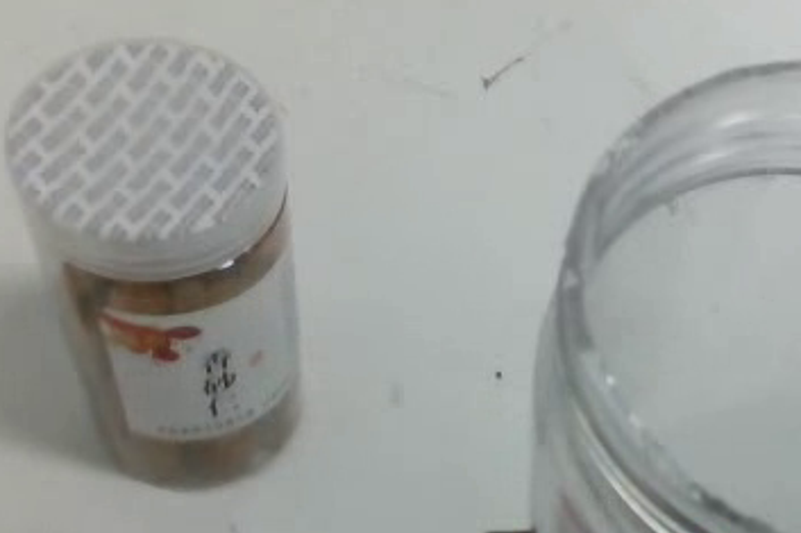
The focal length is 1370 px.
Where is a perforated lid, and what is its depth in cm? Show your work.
Pixel: (146, 155)
Edge pixels: (7, 161), (282, 161)
Size in pixels = 282 − 7 = 275 px
True size ≈ 6.2 cm
Distance = focal length × true size / size in pixels = 1370 × 6.2 / 275 = 30.9 cm
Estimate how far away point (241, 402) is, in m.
0.381
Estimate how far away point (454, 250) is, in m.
0.468
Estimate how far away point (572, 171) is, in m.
0.491
